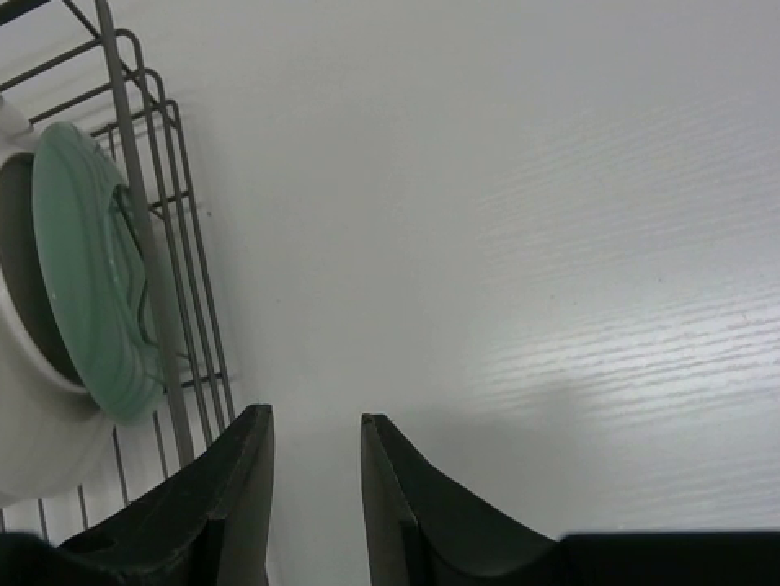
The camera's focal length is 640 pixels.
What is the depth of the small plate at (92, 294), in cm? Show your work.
Real span ≈ 14.4 cm
Edges: (63, 123), (131, 425)
Span in the image = √((131 − 63)² + (425 − 123)²) = 310 px
Distance from the camera = focal length × real span / span in the image = 640 × 14.4 / 310 = 29.7 cm
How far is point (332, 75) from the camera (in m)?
0.37
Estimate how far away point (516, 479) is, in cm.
31.4
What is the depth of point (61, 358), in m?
0.27
